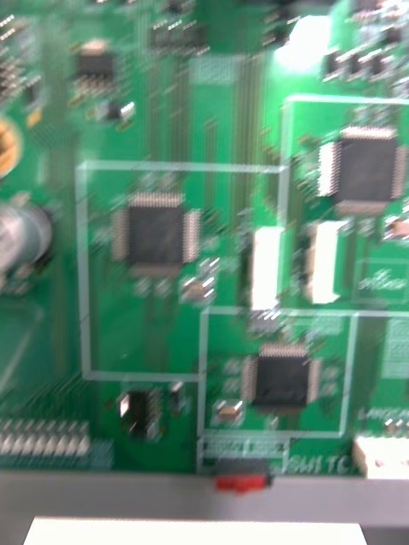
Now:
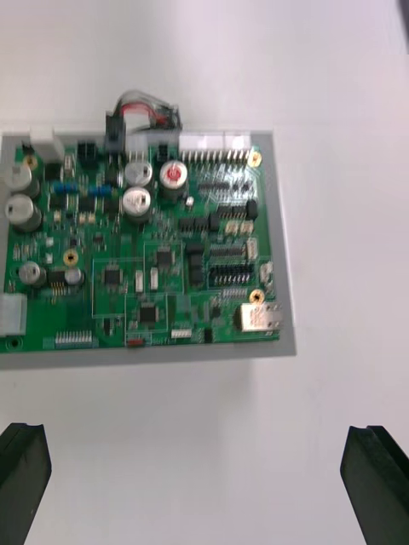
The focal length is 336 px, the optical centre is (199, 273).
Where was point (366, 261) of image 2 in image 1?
out of view
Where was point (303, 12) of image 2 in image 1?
out of view
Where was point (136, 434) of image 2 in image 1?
hidden
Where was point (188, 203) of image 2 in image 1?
out of view
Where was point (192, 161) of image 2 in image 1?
out of view
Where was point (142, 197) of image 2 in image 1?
out of view
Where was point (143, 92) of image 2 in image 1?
out of view
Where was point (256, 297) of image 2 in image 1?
out of view
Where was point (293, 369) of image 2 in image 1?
out of view
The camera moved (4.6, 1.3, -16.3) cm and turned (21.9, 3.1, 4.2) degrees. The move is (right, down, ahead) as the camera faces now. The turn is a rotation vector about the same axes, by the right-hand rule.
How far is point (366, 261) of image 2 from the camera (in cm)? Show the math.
Match in image 1: out of view, so can't triangulate
Depth by eye: about 38.0 cm
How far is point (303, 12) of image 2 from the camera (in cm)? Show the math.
Match in image 1: out of view, so can't triangulate
Depth by eye: about 46.7 cm
